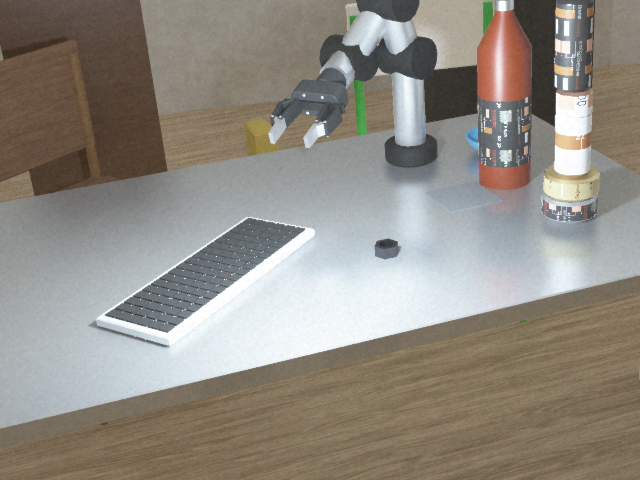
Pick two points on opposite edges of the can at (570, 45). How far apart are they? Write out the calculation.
Real size ≈ 5.1 cm
Edges: (555, 45), (591, 46)
Size in pixels = √((591 - 555)² + (46 - 45)²) = 36 px
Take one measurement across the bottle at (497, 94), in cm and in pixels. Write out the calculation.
Real size ≈ 8.5 cm
Edges: (478, 94), (531, 94)
Size in pixels = 531 - 478 = 53 px
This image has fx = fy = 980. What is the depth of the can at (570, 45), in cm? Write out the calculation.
Distance from the camera = focal length · real size / size in pixels = 980 · 5.1 / 36 = 138.8 cm
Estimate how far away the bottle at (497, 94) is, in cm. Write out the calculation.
Distance from the camera = focal length · real size / size in pixels = 980 · 8.5 / 53 = 157.2 cm
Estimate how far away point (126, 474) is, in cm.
228.9
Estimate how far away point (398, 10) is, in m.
1.623
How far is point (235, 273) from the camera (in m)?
1.417
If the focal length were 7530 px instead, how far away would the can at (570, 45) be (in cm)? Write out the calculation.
Distance from the camera = focal length · real size / size in pixels = 7530 · 5.1 / 36 = 1066.8 cm
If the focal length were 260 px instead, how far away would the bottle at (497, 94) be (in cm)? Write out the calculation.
Distance from the camera = focal length · real size / size in pixels = 260 · 8.5 / 53 = 41.7 cm
